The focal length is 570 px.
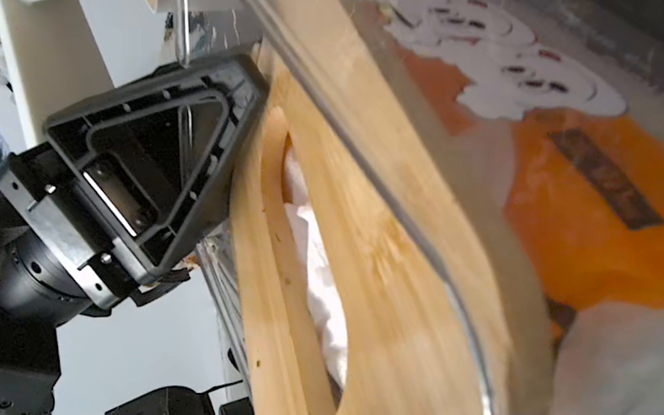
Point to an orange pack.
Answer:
[631, 223]

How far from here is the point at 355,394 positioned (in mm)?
109

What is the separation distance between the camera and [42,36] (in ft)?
0.82

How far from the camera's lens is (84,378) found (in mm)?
733

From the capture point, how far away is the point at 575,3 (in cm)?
17.7

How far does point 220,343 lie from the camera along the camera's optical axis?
0.80m

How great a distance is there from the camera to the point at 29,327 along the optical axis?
0.32 metres

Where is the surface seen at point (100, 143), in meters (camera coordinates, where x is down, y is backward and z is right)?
(-0.022, -0.230, -0.090)

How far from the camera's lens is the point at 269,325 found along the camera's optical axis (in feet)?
0.56

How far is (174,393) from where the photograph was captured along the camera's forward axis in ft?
1.49
